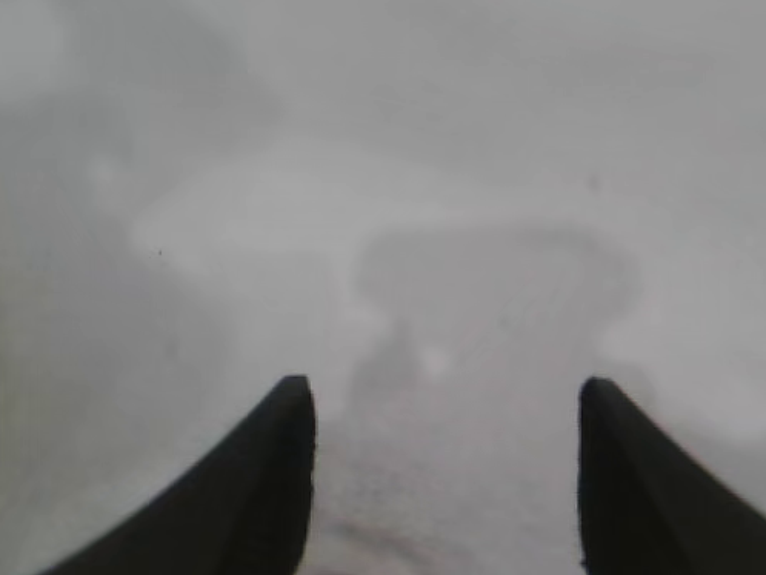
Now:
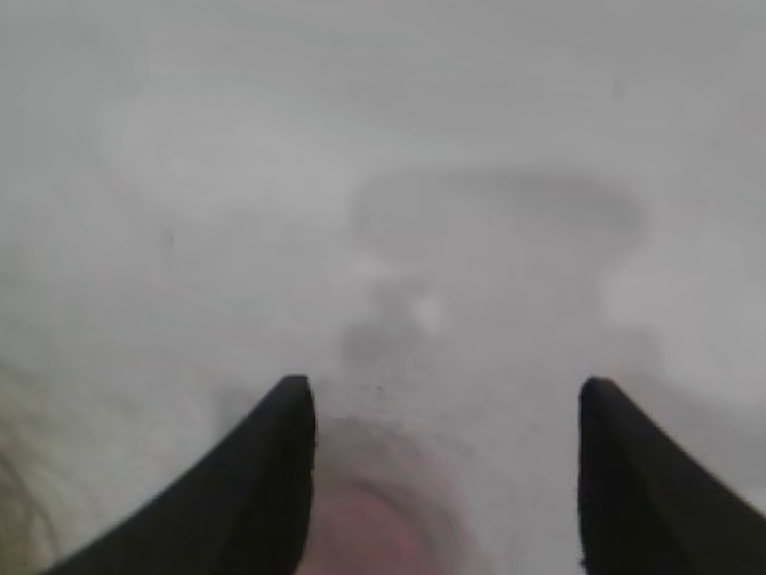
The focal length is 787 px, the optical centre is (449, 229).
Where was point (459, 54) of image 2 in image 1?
[443, 163]
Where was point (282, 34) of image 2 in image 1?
[279, 149]
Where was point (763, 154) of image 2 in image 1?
[729, 249]
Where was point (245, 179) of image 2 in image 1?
[245, 285]
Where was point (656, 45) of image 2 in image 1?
[624, 150]
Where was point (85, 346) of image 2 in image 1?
[93, 451]
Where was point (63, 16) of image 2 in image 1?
[76, 138]
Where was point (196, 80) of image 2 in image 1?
[199, 194]
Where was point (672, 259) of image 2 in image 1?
[650, 350]
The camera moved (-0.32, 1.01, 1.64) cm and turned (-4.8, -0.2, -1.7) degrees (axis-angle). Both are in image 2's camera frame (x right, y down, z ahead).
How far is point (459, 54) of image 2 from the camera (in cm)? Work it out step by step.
In image 1: (443, 163)
Lens distortion: small
With the camera's turn undone = (443, 163) rotated by (4.8, 0.2, 1.7) degrees = (449, 96)
Parallax in y = 96 - 54 = 42 px
Pixels from centre = 96 - 229 = -133 px
Depth = (focal length * move down - pixels from centre * move ahead) / parallax = (787 * 1.01 - (-133) * 1.64) / 42 = (794.87 - (-218.12)) / 42 = 1012.99 / 42 = 24.1 cm
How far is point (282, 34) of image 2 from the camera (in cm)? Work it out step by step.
In image 1: (279, 149)
Lens distortion: small
With the camera's turn undone = (279, 149) rotated by (4.8, 0.2, 1.7) degrees = (283, 77)
Parallax in y = 77 - 34 = 43 px
Pixels from centre = 77 - 229 = -152 px
Depth = (focal length * move down - pixels from centre * move ahead) / parallax = (787 * 1.01 - (-152) * 1.64) / 43 = (794.87 - (-249.28)) / 43 = 1044.15 / 43 = 24.3 cm
